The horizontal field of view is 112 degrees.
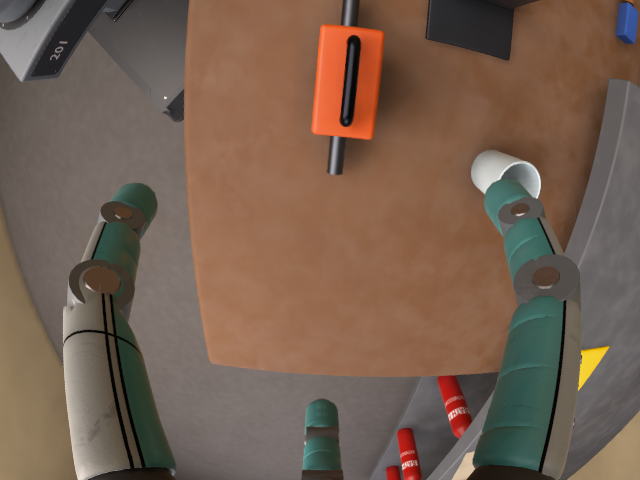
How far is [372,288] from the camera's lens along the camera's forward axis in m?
0.410

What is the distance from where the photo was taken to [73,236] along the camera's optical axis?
125.3 cm

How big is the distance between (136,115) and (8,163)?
883 millimetres

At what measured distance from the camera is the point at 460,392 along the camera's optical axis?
0.988 metres

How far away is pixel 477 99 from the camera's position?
0.993 ft

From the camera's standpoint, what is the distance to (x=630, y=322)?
0.354 meters

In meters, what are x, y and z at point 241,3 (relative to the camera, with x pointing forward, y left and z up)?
(0.262, 0.079, 0.238)

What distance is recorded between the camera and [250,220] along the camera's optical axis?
369mm

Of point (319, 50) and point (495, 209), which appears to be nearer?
point (495, 209)

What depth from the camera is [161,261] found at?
1.303 meters

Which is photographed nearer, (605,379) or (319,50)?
(319,50)

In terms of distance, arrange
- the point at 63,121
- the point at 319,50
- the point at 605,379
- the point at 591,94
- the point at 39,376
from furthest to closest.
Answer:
the point at 39,376, the point at 63,121, the point at 605,379, the point at 591,94, the point at 319,50

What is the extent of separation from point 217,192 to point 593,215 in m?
0.437

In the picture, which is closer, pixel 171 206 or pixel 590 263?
pixel 590 263

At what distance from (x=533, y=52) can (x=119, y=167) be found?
1.343 m

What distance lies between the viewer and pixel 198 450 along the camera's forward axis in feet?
6.838

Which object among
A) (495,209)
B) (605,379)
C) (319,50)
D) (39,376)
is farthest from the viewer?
(39,376)

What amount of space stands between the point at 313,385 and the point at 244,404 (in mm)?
470

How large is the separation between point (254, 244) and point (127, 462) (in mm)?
350

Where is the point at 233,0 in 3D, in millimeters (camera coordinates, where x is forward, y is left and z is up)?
(260, 87, 242)

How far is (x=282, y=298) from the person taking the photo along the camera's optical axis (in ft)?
1.371

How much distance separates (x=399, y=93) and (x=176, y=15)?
745 mm

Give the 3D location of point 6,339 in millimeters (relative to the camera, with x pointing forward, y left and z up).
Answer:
(1197, 1807, -573)
